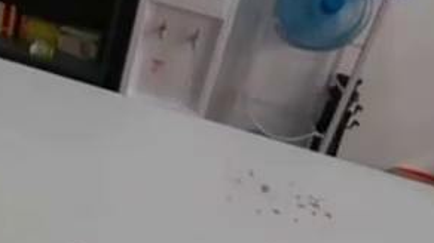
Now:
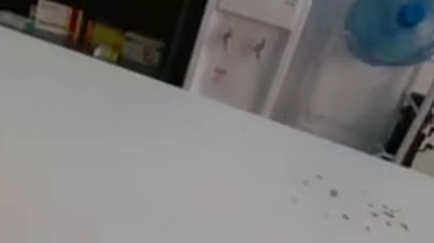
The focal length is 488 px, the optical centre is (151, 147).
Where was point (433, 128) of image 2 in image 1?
[358, 106]
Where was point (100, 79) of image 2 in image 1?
[35, 88]
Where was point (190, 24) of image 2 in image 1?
[125, 16]
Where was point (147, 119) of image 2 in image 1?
[88, 129]
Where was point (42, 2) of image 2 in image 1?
out of view
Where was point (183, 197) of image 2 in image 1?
[126, 207]
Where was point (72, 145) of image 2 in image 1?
[16, 164]
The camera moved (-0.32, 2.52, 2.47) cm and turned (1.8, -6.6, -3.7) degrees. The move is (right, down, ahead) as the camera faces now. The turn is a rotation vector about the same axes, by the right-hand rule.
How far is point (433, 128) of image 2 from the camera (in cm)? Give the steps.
Match in image 1: (358, 106)
Lens distortion: small
Corrected for the turn = (358, 106) rotated by (-1.8, 6.6, 3.7) degrees = (429, 136)
Parallax in y = 136 - 128 = 8 px, too small to triangulate
Estimated depth ≈ 167.6 cm
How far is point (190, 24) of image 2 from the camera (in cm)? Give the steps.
Match in image 1: (125, 16)
Lens distortion: small
Corrected for the turn = (125, 16) rotated by (-1.8, 6.6, 3.7) degrees = (189, 33)
Parallax in y = 33 - 24 = 9 px, too small to triangulate
Estimated depth ≈ 180.6 cm
